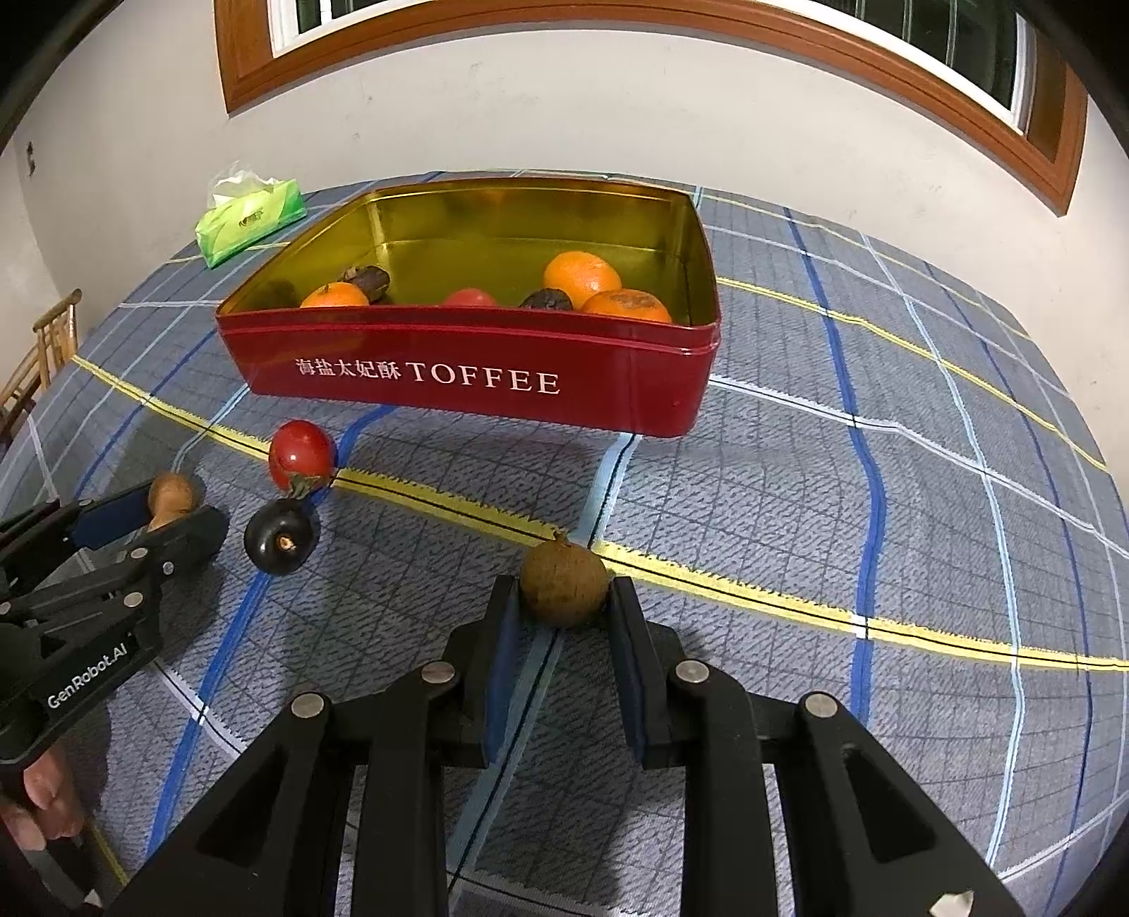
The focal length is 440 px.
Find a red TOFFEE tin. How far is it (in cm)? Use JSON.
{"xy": [494, 374], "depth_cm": 15.6}
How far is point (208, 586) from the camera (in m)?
0.125
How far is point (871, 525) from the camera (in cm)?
14.2
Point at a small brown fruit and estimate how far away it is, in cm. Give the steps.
Position in the image: (563, 579)
Opposite edges: (523, 556), (600, 611)
Apparent size = √((600 - 523)² + (611 - 556)²) = 95 px
True size ≈ 2.6 cm
Distance from the camera = focal length × true size / apparent size = 440 × 2.6 / 95 = 12.0 cm
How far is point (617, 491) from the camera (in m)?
0.152
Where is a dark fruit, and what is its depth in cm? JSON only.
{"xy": [281, 538], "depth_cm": 12.0}
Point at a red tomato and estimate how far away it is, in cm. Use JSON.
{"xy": [302, 453], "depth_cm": 13.8}
